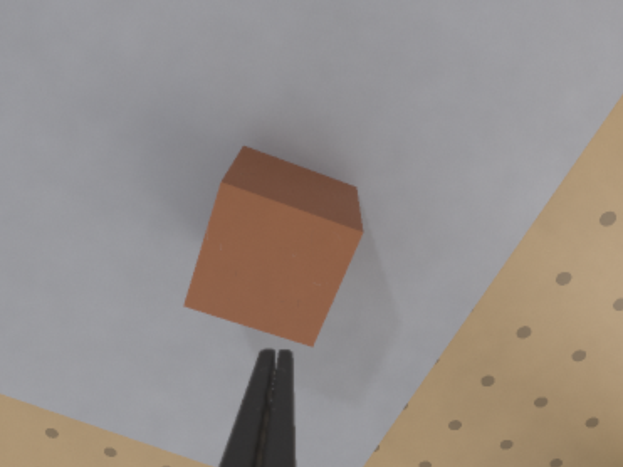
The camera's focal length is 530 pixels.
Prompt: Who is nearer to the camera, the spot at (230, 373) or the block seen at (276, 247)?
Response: the block seen at (276, 247)

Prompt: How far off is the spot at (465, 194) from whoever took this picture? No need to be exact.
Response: 233 millimeters

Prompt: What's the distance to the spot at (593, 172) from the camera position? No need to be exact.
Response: 228 millimeters

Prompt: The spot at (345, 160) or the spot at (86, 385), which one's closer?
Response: the spot at (345, 160)

